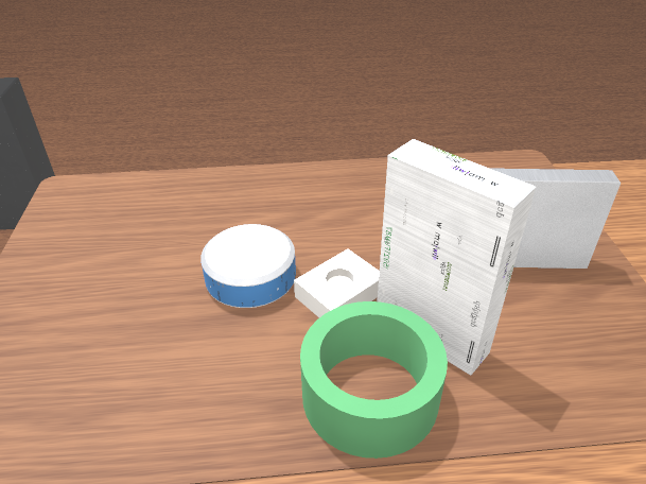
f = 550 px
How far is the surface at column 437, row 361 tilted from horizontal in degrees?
0
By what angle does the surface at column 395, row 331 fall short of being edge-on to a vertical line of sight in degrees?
0
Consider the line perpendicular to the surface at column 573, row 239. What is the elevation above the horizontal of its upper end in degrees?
0
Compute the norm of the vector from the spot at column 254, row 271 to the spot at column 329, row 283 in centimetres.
6.9
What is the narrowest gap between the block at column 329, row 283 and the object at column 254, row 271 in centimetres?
0.7
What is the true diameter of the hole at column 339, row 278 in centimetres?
2.5
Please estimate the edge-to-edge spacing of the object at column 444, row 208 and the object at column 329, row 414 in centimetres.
1.4
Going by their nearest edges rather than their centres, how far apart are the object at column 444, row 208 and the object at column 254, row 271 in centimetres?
8.3
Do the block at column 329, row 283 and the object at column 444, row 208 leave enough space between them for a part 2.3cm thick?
no
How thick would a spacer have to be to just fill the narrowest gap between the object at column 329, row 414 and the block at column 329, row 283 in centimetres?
2.1
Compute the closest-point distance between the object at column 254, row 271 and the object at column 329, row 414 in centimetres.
7.2
